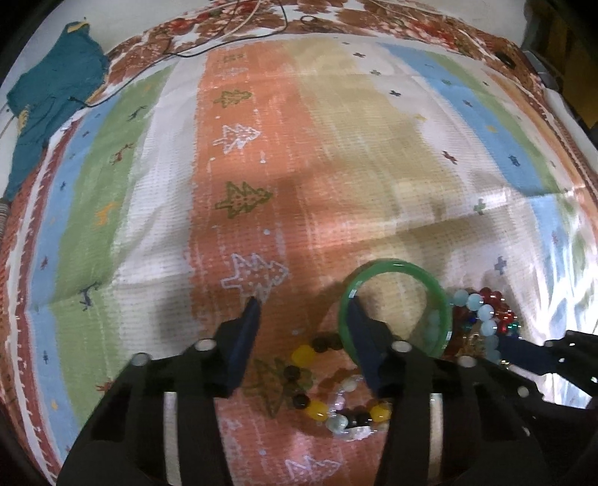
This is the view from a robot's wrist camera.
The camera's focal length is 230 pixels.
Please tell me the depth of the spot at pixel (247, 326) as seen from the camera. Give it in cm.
Roughly 9.2 cm.
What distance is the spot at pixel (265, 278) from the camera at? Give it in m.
Roughly 0.140 m.
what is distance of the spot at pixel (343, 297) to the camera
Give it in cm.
Roughly 13.2 cm.
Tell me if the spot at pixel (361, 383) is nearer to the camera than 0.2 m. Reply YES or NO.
YES.
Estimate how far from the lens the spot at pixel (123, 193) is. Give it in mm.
Roughly 163 mm.
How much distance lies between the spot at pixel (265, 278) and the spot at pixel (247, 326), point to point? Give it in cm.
Roughly 5.0 cm.
